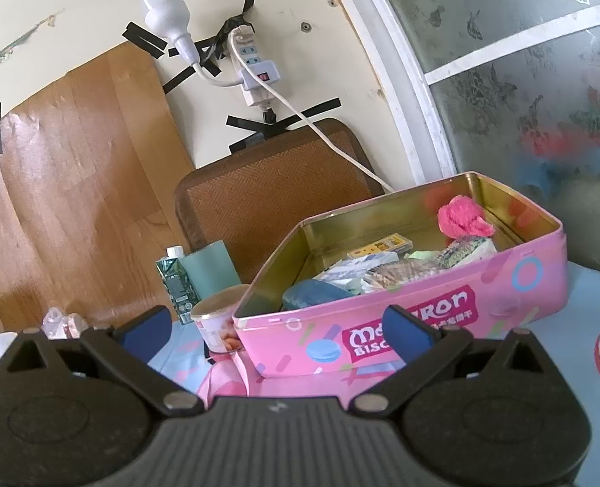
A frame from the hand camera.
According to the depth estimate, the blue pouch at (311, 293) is 13.9 in from the camera.
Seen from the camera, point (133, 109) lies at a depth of 19.6 in.
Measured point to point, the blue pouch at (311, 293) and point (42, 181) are 22.8 in apart.
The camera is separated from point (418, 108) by 22.9 in.
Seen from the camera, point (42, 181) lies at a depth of 19.3 in.
